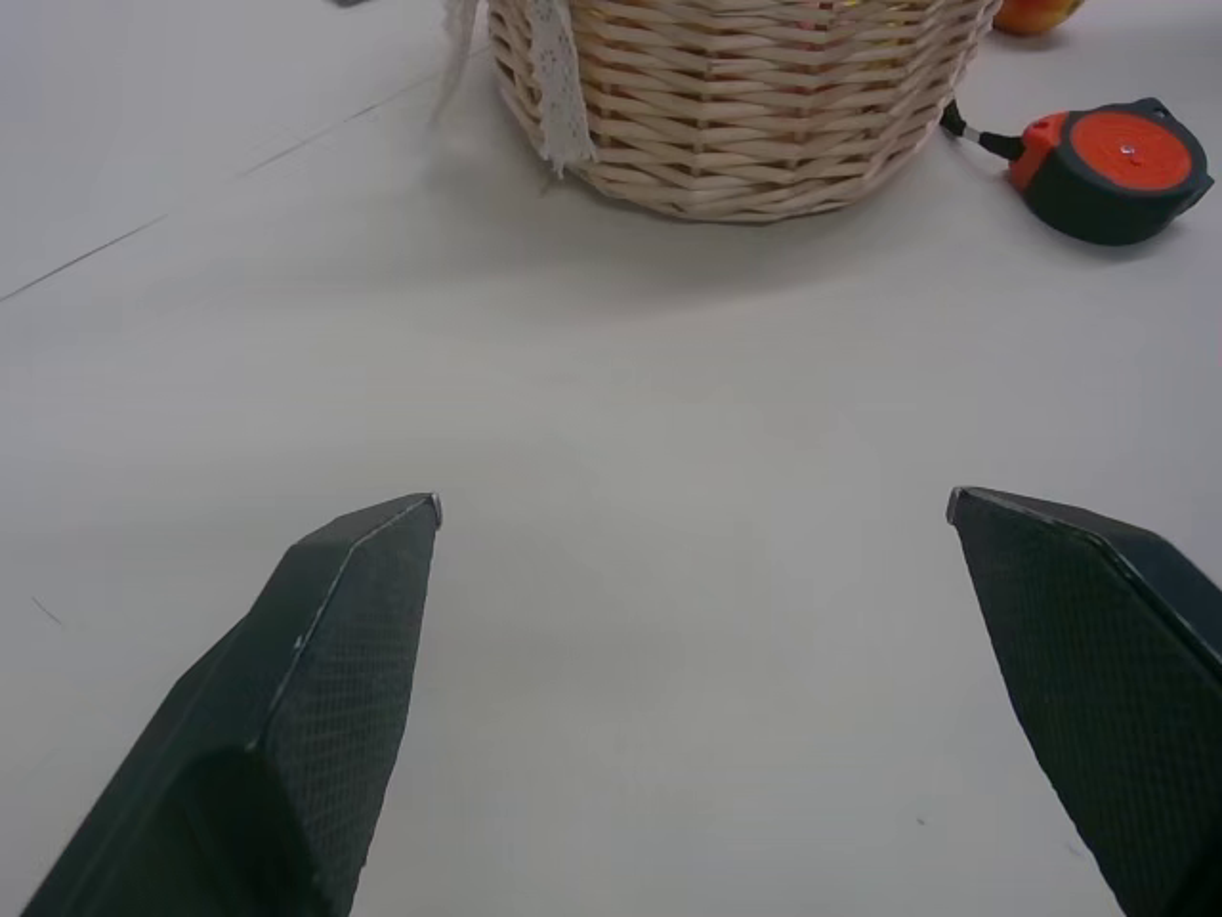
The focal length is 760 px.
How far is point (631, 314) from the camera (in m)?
0.275
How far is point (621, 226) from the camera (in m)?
0.301
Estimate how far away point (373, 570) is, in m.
0.078
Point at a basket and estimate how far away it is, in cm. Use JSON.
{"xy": [736, 109], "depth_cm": 25.8}
